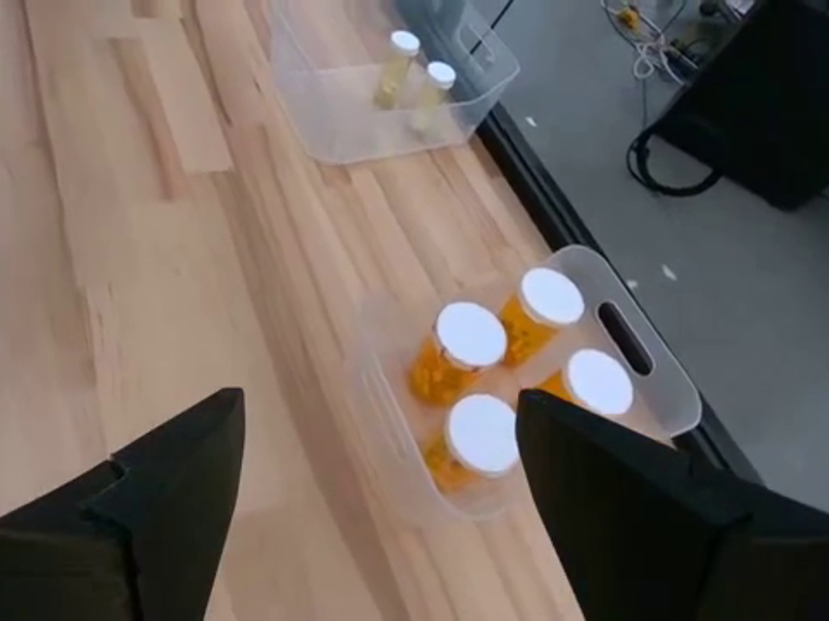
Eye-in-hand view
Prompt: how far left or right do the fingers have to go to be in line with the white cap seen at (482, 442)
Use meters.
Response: The lateral move that lines the hand up with the white cap seen at (482, 442) is 0.071 meters to the right.

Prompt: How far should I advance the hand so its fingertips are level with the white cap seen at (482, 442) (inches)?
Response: Only counting the approach direction, the white cap seen at (482, 442) is forward of the fingertip plane by 6.8 inches.

